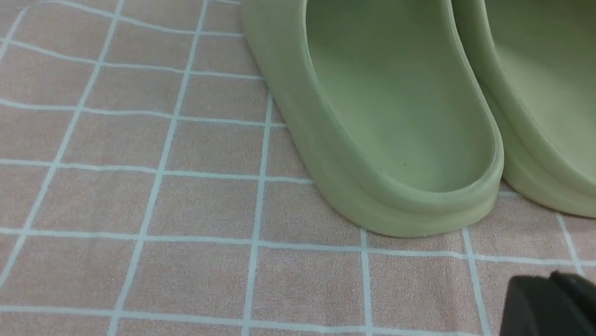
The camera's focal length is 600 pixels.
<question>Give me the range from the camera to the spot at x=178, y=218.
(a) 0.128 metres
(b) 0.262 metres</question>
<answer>b</answer>
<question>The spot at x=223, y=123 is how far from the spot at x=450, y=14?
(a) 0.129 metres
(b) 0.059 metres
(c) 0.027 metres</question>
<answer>a</answer>
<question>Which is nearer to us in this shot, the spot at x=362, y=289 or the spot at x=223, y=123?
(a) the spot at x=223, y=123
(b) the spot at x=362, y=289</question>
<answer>b</answer>
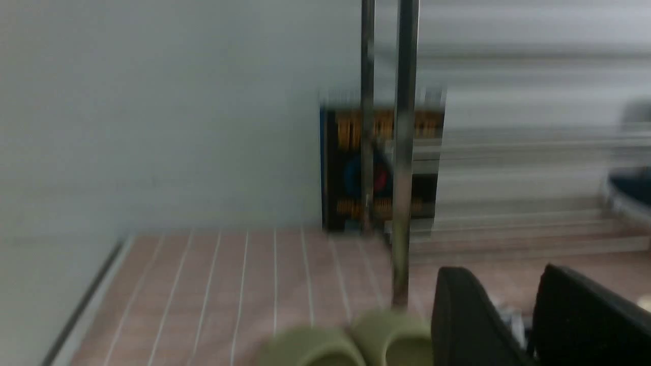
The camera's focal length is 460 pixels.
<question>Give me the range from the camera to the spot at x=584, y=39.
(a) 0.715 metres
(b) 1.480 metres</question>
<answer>a</answer>
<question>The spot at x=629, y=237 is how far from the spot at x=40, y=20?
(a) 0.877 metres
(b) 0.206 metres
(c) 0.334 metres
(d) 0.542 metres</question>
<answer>a</answer>
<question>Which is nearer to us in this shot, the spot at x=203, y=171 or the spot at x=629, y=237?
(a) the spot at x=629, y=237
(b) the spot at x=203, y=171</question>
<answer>a</answer>
